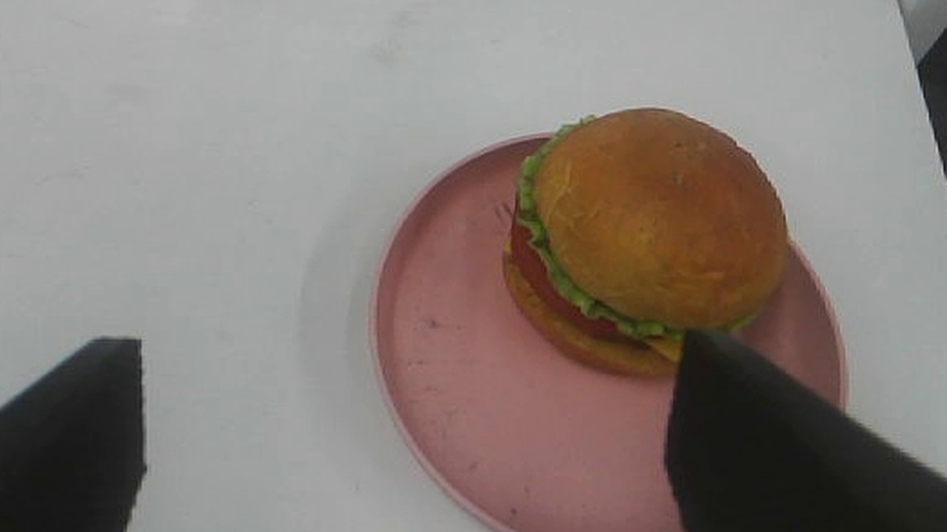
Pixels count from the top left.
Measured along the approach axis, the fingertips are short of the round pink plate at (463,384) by 249 mm.
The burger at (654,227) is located 252 mm from the end effector's fingertips.
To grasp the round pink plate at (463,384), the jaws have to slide right.
